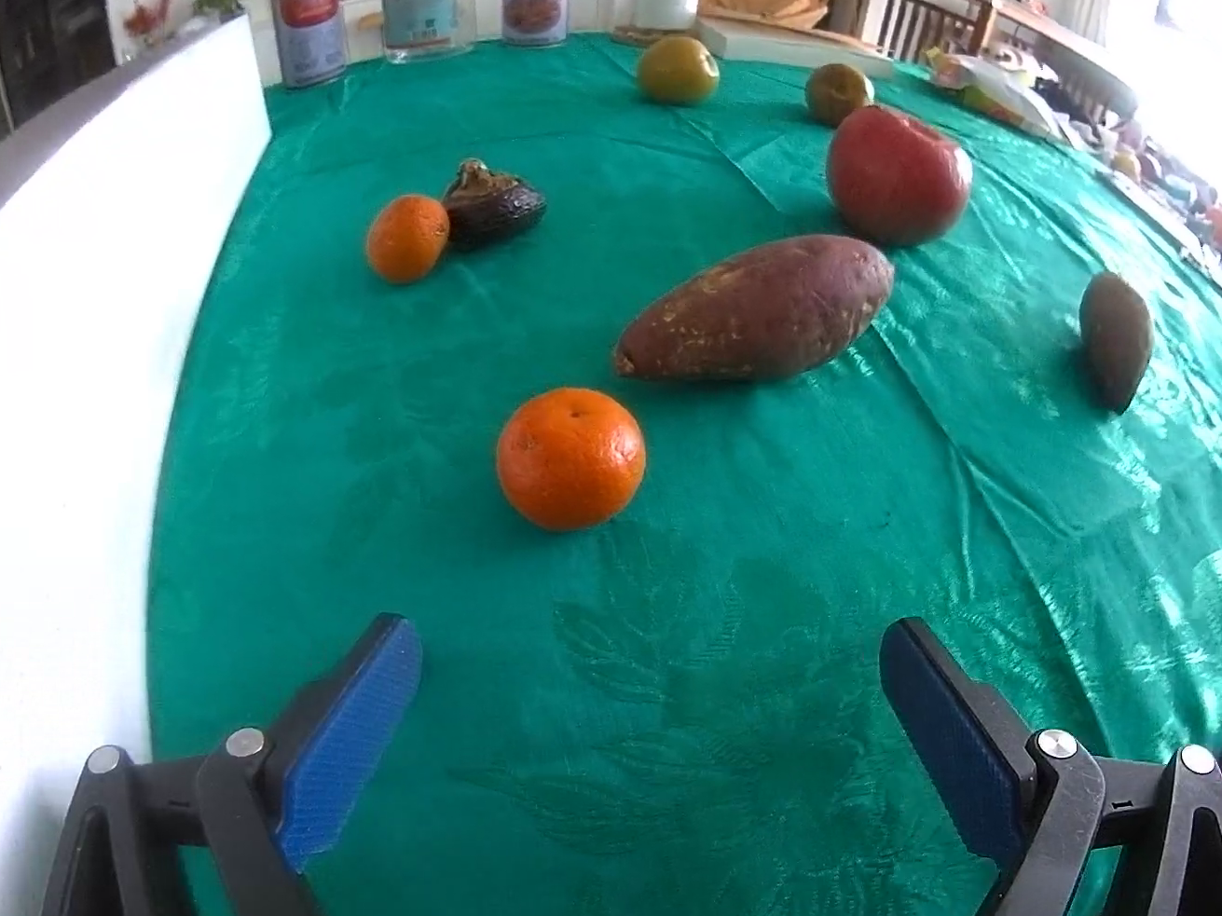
[request] What displacement of the large sweet potato at pixel <766, 314>, in camera-frame left/right, up/down and forward/back, would make it coincide with the red apple at pixel <900, 180>? [inches] Count left and down and forward as positive.
[reply] [-3, -3, 2]
[request] Quick check: is the large sweet potato more than 0.6 in wide?
[reply] Yes
